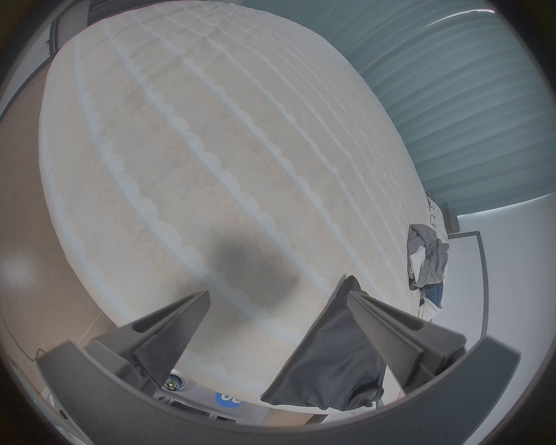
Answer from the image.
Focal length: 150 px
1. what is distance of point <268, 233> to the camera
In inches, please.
It's about 6.4 inches away.
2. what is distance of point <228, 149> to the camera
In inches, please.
It's about 6.0 inches away.
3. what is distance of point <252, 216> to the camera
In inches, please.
It's about 6.1 inches away.
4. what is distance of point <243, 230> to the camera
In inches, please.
It's about 5.8 inches away.
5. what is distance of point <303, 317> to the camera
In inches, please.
It's about 6.6 inches away.
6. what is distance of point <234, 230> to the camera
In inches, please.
It's about 5.7 inches away.
